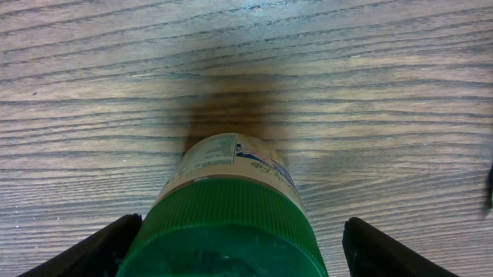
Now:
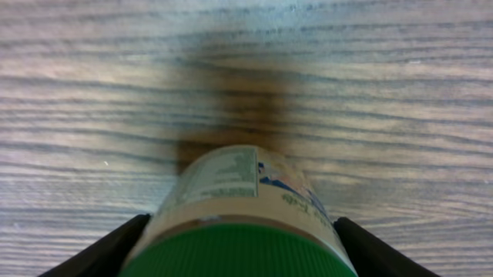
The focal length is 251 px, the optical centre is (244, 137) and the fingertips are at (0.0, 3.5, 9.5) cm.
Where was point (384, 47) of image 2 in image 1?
[330, 47]
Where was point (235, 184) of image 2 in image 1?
[218, 158]
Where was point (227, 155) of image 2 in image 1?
[214, 141]
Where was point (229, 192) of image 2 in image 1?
[214, 162]
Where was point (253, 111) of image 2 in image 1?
[235, 107]
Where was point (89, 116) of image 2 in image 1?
[108, 125]
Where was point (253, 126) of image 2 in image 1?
[237, 119]
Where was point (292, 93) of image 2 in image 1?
[263, 90]
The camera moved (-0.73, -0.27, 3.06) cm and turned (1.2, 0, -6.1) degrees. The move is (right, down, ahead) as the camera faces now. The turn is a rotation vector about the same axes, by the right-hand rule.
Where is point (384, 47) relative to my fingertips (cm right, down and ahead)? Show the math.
In image 1: (330, 47)
Lens distortion: small
With the camera's turn undone = (330, 47) rotated by (-1.2, 0, 6.1) degrees = (338, 62)
Disparity in x = 338 - 384 = -46 px
Pixels from centre = 338 - 244 = 94 px
Depth = (focal length × move right - pixels from centre × move ahead) / disparity = (251 × (-0.73) - 94 × 3.06) / (-46) = (-183.23 - 287.64) / (-46) = -470.87 / (-46) = 10.2 cm
Right of the camera = (x - centre x) × depth / focal length = (384 - 244) × 10.2 / 251 = 5.7 cm
Down from the camera = (y - centre y) × depth / focal length = (47 - 137) × 10.2 / 251 = -3.7 cm
Offset = (right, down, depth) - fingertips = (5.7, -3.7, 10.2) - (0.0, 3.5, 9.5) = (5.7, -7.2, 0.7) cm
Between the fingers? no
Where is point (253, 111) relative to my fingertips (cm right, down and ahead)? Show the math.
In image 1: (235, 107)
Lens distortion: small
With the camera's turn undone = (235, 107) rotated by (-1.2, 0, 6.1) degrees = (238, 112)
Disparity in x = 238 - 253 = -15 px
Pixels from centre = 238 - 244 = -6 px
Depth = (focal length × move right - pixels from centre × move ahead) / disparity = (251 × (-0.73) - (-6) × 3.06) / (-15) = (-183.23 - (-18.36)) / (-15) = -164.87 / (-15) = 11.0 cm
Right of the camera = (x - centre x) × depth / focal length = (253 - 244) × 11.0 / 251 = 0.4 cm
Down from the camera = (y - centre y) × depth / focal length = (111 - 137) × 11.0 / 251 = -1.1 cm
Offset = (right, down, depth) - fingertips = (0.4, -1.1, 11.0) - (0.0, 3.5, 9.5) = (0.4, -4.6, 1.5) cm
Between the fingers? no
